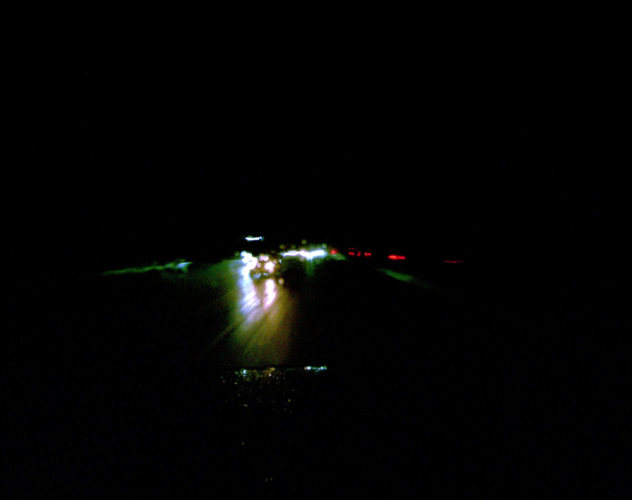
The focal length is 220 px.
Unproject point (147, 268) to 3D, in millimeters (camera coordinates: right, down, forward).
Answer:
(-12686, 1182, 16633)

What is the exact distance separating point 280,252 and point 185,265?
1803 cm

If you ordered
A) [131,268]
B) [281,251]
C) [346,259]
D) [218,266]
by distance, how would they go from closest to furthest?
[131,268] < [346,259] < [218,266] < [281,251]

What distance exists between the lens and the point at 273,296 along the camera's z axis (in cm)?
833

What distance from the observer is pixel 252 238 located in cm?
2721

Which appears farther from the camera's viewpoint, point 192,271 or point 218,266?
point 218,266

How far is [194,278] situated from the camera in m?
15.0

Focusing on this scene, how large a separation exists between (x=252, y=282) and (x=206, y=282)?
116 inches

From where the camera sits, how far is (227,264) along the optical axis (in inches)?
1230

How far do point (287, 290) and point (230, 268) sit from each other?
15.7 metres

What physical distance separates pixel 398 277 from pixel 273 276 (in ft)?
27.2

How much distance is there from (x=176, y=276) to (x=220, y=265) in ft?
40.9

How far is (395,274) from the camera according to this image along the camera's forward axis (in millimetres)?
9175

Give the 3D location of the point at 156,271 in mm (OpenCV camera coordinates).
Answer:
(-12591, 1456, 17417)

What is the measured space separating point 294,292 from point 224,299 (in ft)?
8.46

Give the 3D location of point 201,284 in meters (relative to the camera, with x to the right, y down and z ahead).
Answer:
(-6.33, 1.75, 12.10)

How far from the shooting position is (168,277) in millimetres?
16295

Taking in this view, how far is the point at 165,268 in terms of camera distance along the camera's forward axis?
18426 mm

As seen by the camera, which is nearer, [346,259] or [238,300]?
[238,300]

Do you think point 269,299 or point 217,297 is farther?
point 217,297

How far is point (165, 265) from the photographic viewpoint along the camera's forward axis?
60.4 ft

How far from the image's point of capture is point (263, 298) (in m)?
8.00

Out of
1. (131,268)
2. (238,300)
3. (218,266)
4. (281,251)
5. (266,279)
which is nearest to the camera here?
(238,300)
